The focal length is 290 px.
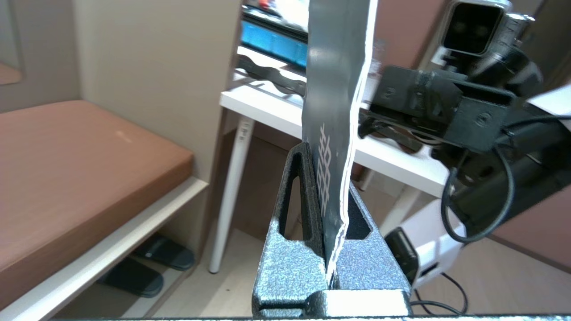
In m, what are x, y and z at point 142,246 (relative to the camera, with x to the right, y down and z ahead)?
(-0.482, 0.277, 0.976)

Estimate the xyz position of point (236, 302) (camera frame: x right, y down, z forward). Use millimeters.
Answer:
(-173, 483, 1012)

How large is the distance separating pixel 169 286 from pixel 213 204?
0.971ft

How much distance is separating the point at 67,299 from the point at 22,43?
2.083 feet

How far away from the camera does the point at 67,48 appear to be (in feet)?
2.67

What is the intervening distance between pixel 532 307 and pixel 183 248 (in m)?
1.76

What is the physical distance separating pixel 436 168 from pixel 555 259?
190.8cm

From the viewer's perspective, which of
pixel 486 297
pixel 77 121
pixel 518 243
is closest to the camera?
pixel 77 121

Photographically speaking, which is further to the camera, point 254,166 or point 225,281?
point 254,166

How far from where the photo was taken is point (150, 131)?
2.855 feet

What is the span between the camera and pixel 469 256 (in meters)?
1.66

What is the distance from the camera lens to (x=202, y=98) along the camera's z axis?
76.7 centimetres

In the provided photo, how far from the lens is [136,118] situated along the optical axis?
34.25 inches

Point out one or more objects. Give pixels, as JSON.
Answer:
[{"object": "sign", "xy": [335, 89]}]

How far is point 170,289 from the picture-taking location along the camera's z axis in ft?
3.10

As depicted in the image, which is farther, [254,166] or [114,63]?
[254,166]

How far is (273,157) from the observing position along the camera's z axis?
189.4 cm

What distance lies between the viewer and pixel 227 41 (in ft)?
2.24
